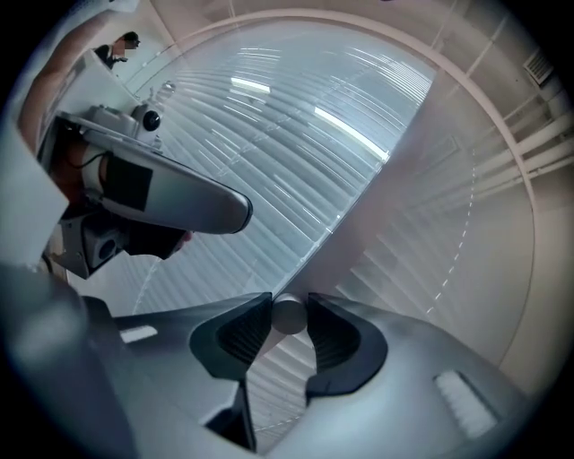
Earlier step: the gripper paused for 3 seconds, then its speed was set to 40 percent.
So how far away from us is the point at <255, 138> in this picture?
16.3 centimetres
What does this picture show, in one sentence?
It shows a wide-angle gripper view of a pale, slatted-looking surface, with another silver device coming in from the left.
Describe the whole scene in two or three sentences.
A fisheye view looks past a gripper with two black jaws and a round grey piece between them, towards a large pale surface covered in slat-like lines. A second silver device with a camera-like part reaches in from the left. A person is partly visible in the upper left corner.
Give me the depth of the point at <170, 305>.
15.1 centimetres
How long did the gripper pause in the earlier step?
3 seconds
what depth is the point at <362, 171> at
14.4 centimetres
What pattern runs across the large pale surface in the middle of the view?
Slat-like stripes
